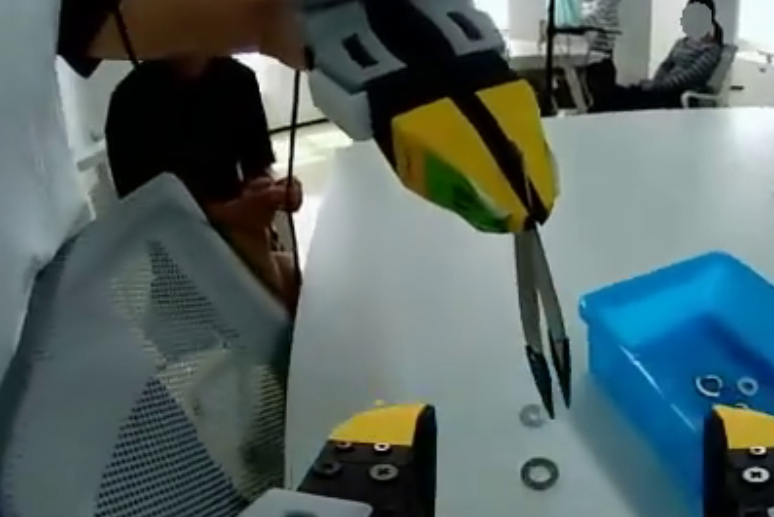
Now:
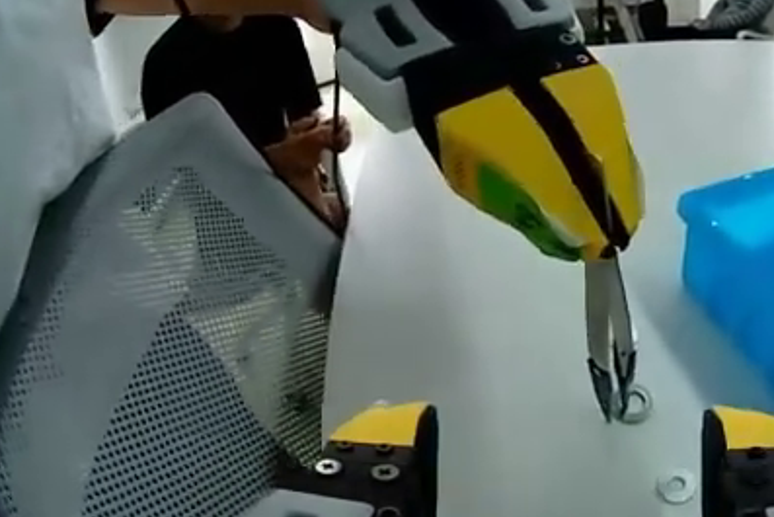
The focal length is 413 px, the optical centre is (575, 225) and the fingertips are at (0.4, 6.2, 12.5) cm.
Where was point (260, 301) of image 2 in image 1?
[224, 365]
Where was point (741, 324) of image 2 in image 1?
[638, 407]
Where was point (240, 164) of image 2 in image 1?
[203, 239]
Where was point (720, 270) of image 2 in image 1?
[619, 362]
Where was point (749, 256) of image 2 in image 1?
[647, 348]
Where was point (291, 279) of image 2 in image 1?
[250, 346]
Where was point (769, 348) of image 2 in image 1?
[662, 428]
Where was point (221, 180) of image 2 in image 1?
[186, 255]
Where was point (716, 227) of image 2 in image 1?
[615, 326]
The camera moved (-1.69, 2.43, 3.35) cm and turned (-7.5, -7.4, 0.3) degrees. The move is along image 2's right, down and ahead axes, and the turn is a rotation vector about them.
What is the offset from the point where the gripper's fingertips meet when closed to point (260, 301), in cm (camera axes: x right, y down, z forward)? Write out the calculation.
Match in image 1: (224, 365)
Lens distortion: too large to triangulate
Estimated depth: about 19.0 cm
Right of the camera: about -18.7 cm
Down from the camera: about 4.5 cm
From the fingertips = (right, down, depth) - fingertips = (-18.7, 4.5, 19.0) - (0.4, 6.2, 12.5) = (-19.1, -1.7, 6.5) cm
If I closed now, would that point be between the fingertips? no
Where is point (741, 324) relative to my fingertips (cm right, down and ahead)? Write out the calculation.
Match in image 1: (638, 407)
Lens distortion: too large to triangulate
Estimated depth: about 17.6 cm
Right of the camera: about 7.7 cm
Down from the camera: about 4.6 cm
From the fingertips = (right, down, depth) - fingertips = (7.7, 4.6, 17.6) - (0.4, 6.2, 12.5) = (7.3, -1.6, 5.1) cm
If I closed now, would that point be between the fingertips? no
